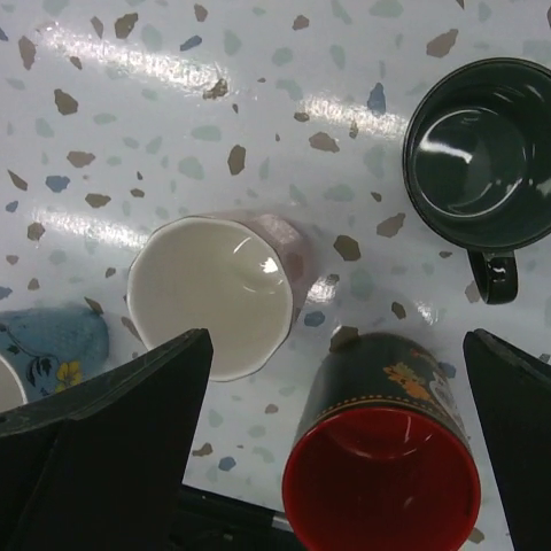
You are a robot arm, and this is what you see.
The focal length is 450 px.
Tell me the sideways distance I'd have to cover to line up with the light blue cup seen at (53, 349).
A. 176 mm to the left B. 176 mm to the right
A

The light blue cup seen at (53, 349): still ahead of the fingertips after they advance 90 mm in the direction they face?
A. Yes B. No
B

